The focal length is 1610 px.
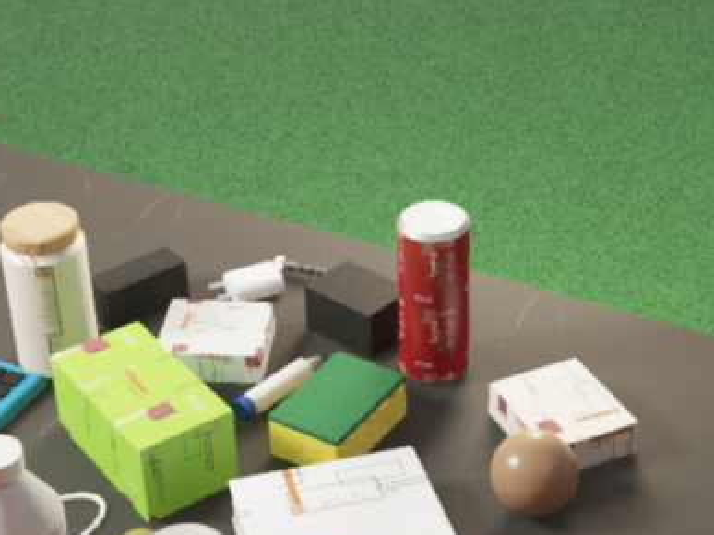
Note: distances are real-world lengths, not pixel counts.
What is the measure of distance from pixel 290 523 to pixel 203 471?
9.1 centimetres

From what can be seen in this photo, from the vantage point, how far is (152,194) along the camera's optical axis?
58.43 inches

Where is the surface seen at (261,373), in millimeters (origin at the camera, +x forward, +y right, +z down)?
(1226, -73, 81)

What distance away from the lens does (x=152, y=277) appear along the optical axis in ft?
4.257

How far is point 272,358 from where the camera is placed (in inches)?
49.58

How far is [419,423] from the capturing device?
1.186m

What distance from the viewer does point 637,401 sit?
1202mm

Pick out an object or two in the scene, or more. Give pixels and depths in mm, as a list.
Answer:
- box (144, 421): 1091 mm
- sponge (338, 412): 1140 mm
- jar (47, 283): 1189 mm

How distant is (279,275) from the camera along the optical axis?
132.6cm

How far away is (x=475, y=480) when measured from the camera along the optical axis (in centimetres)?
113.0

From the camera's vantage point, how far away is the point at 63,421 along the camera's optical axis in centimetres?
118.5

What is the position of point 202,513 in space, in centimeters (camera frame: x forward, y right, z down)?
(110.7, -10.7, 17.0)
